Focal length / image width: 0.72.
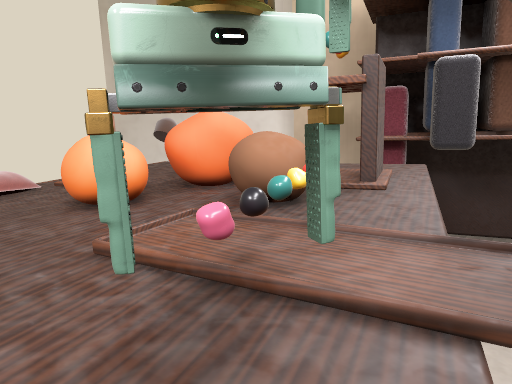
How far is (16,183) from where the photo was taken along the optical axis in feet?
4.972

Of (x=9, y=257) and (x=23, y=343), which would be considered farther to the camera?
(x=9, y=257)

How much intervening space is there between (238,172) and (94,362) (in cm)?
77.3

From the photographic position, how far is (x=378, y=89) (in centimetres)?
132.6

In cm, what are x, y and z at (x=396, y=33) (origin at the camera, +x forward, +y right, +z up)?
(326.6, 123.2, 139.0)

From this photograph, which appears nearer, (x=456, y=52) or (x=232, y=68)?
(x=232, y=68)

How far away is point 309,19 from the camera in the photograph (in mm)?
196

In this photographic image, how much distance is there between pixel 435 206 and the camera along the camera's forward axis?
1.075 meters

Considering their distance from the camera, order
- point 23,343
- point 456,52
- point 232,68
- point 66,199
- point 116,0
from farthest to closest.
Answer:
point 116,0 > point 456,52 > point 66,199 > point 23,343 > point 232,68

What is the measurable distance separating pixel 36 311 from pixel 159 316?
18.1 centimetres

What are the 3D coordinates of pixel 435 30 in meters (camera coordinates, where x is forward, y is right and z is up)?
(2.598, 1.253, 1.127)

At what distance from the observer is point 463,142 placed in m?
2.283

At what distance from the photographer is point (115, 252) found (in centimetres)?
19.3

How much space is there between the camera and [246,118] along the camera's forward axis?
5.017m

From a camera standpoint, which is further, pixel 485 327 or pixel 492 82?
pixel 492 82

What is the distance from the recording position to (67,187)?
1.181 m

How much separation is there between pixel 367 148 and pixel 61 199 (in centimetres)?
113.8

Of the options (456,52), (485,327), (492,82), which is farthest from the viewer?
(492,82)

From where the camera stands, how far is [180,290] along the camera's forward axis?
57.7 centimetres

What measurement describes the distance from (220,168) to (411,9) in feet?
8.549

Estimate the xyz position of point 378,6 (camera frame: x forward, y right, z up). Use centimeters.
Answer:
(299.9, 98.7, 149.4)

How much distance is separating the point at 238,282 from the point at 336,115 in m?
0.410

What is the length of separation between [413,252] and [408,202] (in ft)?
1.644
